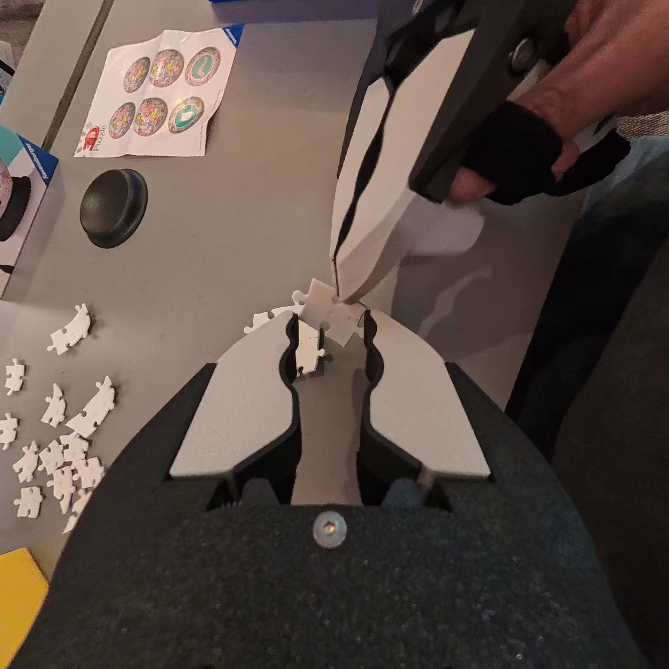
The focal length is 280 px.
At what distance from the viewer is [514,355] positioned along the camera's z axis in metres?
0.170

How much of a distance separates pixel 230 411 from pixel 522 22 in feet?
0.389

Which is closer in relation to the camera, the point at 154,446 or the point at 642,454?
the point at 154,446

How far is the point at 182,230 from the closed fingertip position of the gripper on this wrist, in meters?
0.215

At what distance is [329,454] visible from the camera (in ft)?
0.643

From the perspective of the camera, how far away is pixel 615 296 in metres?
0.176

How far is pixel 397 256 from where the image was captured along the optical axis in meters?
0.110

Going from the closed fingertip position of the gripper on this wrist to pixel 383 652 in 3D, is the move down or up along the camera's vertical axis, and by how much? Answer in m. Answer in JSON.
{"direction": "down", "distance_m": 0.052}

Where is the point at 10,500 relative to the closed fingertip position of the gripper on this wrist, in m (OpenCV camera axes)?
(-0.332, 0.180, 0.146)

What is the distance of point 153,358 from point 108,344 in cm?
6.3

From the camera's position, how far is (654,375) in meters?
0.109

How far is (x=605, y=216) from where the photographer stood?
206 millimetres

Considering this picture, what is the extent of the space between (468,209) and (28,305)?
0.468 metres

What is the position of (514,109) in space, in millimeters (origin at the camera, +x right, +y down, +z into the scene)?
(55, -69, 86)

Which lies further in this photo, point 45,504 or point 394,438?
point 45,504

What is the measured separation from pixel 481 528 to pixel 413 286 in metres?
0.161

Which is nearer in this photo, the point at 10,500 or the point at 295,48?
the point at 295,48

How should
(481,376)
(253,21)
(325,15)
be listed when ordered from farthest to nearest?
(253,21)
(325,15)
(481,376)

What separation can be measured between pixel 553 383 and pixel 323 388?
0.142 metres

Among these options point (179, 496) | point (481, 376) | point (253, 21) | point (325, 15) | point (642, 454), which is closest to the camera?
point (179, 496)

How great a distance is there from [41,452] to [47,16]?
0.629 m

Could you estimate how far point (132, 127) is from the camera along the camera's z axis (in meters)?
0.317

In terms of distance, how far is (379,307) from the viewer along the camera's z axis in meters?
0.200

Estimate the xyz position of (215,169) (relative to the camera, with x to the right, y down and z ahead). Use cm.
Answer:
(-11.5, -15.9, 27.0)

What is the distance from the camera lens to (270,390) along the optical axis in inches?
3.24

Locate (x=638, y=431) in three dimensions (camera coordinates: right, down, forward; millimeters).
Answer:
(116, 37, 107)

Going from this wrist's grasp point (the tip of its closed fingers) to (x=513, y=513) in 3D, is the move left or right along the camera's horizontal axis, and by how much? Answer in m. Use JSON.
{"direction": "right", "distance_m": 0.036}
